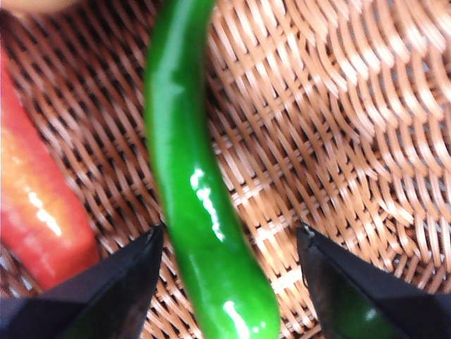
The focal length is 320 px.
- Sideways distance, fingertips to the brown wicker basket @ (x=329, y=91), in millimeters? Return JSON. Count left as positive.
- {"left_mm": -41}
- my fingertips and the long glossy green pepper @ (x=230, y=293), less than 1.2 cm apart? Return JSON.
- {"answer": false}
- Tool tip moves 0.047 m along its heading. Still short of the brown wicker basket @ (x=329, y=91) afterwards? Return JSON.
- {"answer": false}
